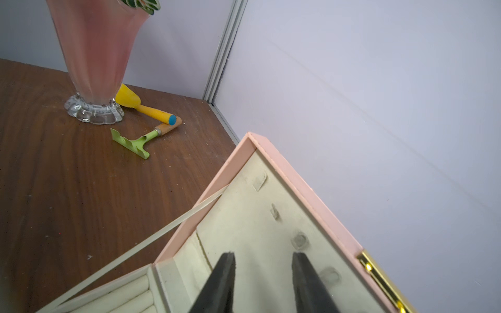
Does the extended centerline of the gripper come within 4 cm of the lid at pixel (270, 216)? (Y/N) Y
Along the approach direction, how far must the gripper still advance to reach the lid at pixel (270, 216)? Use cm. 4.4 cm
